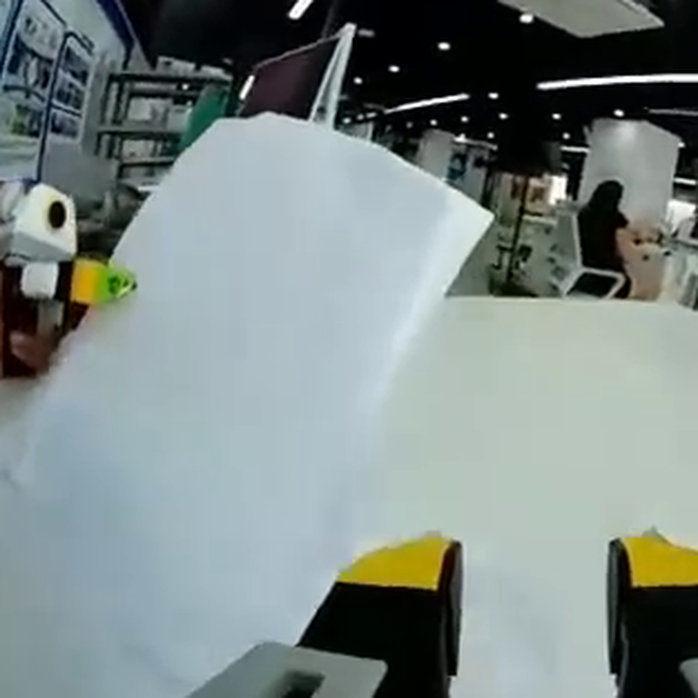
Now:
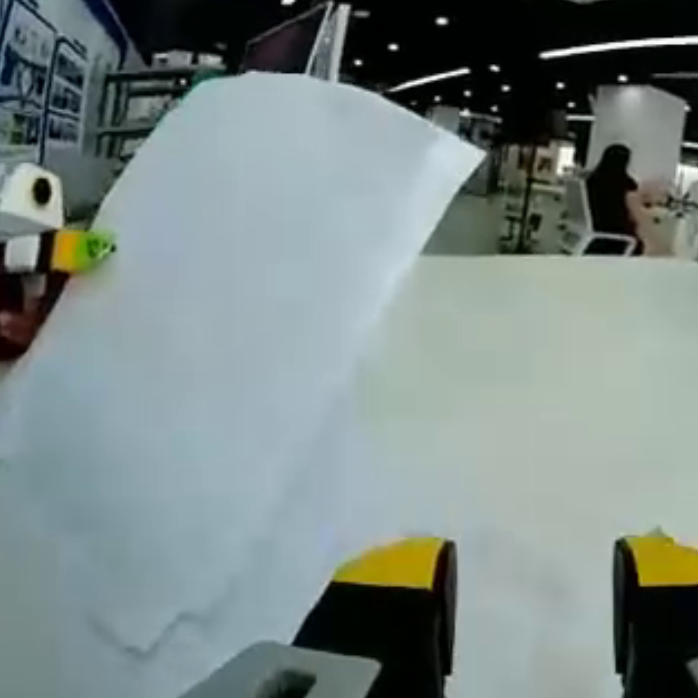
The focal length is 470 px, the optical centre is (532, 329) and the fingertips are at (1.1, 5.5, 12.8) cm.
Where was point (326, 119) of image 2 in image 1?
[341, 174]
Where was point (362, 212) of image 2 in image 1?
[373, 271]
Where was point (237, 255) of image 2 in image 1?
[259, 307]
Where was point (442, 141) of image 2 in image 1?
[461, 210]
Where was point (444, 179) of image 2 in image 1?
[454, 246]
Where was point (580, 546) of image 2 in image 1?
[570, 585]
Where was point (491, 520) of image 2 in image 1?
[493, 563]
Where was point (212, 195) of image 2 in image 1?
[233, 243]
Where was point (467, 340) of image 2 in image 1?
[469, 387]
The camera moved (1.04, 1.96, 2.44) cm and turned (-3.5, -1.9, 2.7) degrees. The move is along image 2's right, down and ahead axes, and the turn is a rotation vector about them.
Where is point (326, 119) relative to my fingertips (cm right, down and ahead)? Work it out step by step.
Same point in image 1: (341, 174)
Lens distortion: too large to triangulate
Estimated depth: about 24.8 cm
Right of the camera: about -12.7 cm
Down from the camera: about -12.9 cm
From the fingertips = (right, down, depth) - fingertips = (-12.7, -12.9, 24.8) - (1.1, 5.5, 12.8) = (-13.8, -18.4, 12.0) cm
Between the fingers? no
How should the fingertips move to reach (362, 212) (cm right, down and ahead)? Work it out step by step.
Same point in image 1: (373, 271)
Lens distortion: too large to triangulate
Estimated depth: about 23.5 cm
Right of the camera: about -9.1 cm
Down from the camera: about -6.3 cm
From the fingertips = (right, down, depth) - fingertips = (-9.1, -6.3, 23.5) - (1.1, 5.5, 12.8) = (-10.2, -11.8, 10.7) cm
Between the fingers? no
